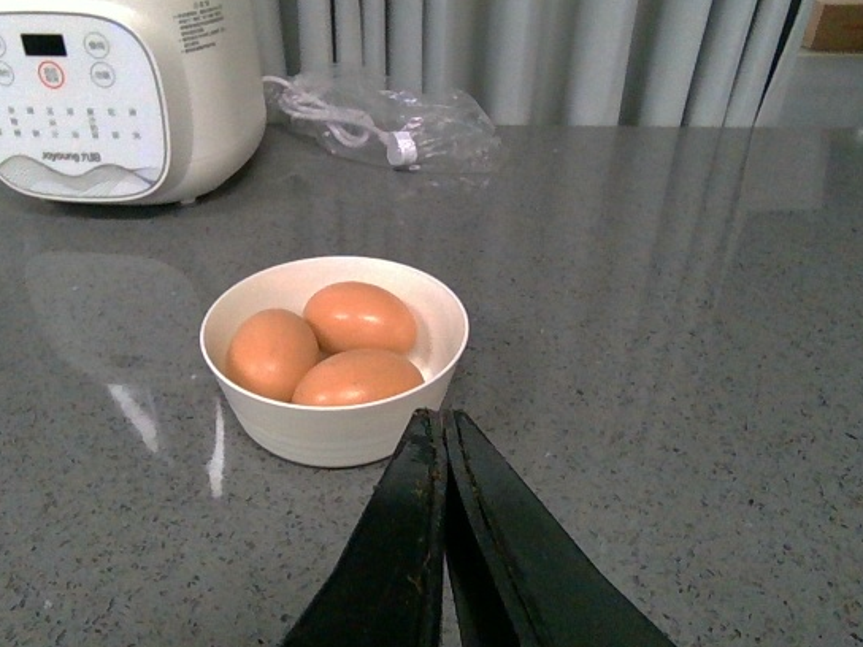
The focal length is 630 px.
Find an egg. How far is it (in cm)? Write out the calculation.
Pixel: (356, 376)
Opposite edges: (298, 383), (418, 369)
Span in pixels = √((418 - 298)² + (383 - 369)²) = 121 px
Actual span ≈ 5.1 cm
Distance = focal length · actual span / span in pixels = 630 · 5.1 / 121 = 26.6 cm
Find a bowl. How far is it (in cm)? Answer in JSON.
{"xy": [359, 435], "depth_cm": 24.9}
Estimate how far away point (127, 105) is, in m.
0.433
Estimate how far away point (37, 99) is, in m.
0.436
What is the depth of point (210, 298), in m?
0.392
